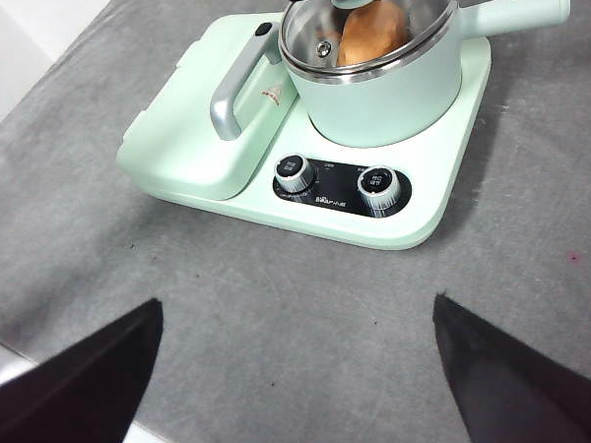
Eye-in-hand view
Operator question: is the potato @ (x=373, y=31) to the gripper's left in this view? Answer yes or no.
no
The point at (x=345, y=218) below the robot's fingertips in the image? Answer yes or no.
no
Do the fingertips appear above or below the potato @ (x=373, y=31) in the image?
below
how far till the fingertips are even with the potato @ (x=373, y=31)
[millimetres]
approx. 296 millimetres
